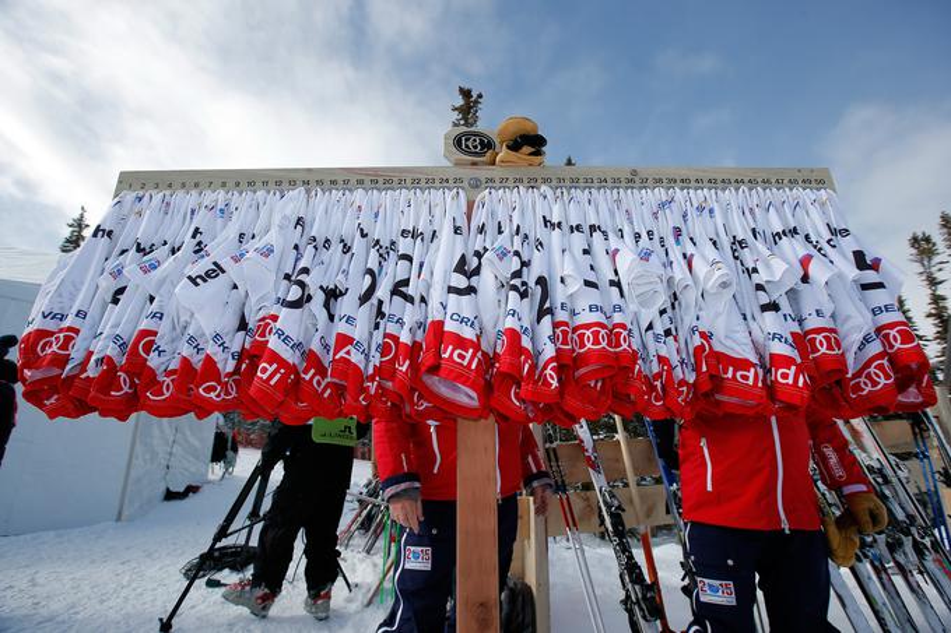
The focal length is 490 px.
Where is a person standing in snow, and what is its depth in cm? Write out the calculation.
Position in the image: (301, 510)
Edge pixels: (265, 616), (325, 419)
Apparent size = sqrt((325 - 265)**2 + (616 - 419)**2) = 206 px
Real size ~ 109.9 cm
Distance = focal length * real size / apparent size = 490 * 109.9 / 206 = 261.4 cm
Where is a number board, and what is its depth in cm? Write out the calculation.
Position in the image: (462, 178)
Edge pixels: (120, 178), (831, 178)
Apparent size = 831 - 120 = 711 px
Real size ~ 226.8 cm
Distance = focal length * real size / apparent size = 490 * 226.8 / 711 = 156.3 cm
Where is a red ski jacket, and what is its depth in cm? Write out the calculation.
Position in the image: (762, 470)
Edge pixels: (681, 474), (857, 463)
Apparent size = sqrt((857 - 681)**2 + (474 - 463)**2) = 176 px
Real size ~ 56.1 cm
Distance = focal length * real size / apparent size = 490 * 56.1 / 176 = 156.2 cm
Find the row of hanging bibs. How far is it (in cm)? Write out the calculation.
Position in the image: (474, 306)
Edge pixels: (34, 306), (901, 313)
Apparent size = sqrt((901 - 34)**2 + (313 - 306)**2) = 867 px
Real size ~ 236.2 cm
Distance = focal length * real size / apparent size = 490 * 236.2 / 867 = 133.5 cm
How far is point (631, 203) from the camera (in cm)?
153.5
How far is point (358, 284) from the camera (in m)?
1.379
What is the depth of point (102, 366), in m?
1.291
